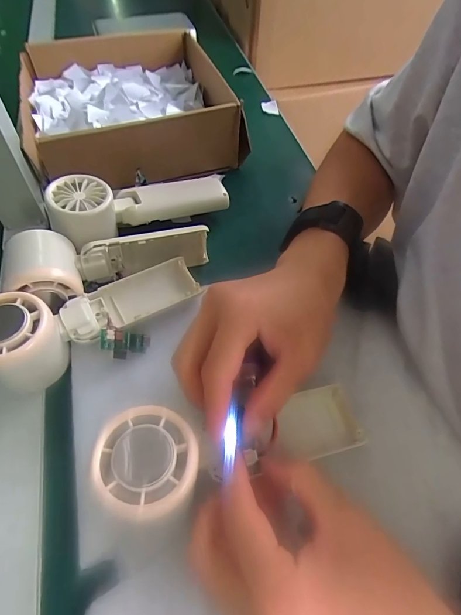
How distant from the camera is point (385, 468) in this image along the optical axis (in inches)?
9.52

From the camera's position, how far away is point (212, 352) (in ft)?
0.655

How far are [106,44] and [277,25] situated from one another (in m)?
0.416

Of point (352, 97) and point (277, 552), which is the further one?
point (352, 97)

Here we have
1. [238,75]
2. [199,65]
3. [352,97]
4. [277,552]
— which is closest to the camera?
[277,552]

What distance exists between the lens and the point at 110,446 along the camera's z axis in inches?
7.71

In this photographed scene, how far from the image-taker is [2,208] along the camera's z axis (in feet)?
1.125

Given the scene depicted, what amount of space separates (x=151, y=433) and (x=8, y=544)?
11.7 cm

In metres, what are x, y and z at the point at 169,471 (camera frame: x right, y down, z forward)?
(-0.031, 0.085, 0.191)

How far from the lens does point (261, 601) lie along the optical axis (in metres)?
0.145

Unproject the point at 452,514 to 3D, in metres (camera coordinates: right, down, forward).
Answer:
(0.135, 0.126, 0.226)

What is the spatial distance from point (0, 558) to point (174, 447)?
0.128 m

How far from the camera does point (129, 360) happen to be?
28.0 centimetres

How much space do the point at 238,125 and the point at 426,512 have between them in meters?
0.373

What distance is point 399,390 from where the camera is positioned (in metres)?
0.267

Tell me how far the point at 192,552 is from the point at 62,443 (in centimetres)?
12.5

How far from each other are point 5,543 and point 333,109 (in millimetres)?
794

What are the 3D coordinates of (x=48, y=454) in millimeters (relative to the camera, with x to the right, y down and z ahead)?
(-124, 100, 253)

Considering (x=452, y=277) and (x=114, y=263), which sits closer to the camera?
(x=452, y=277)

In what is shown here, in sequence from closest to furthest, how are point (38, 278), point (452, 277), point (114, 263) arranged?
point (452, 277)
point (38, 278)
point (114, 263)

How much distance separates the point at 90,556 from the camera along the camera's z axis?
0.704 ft

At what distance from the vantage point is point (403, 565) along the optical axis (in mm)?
165

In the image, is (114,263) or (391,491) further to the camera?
(114,263)
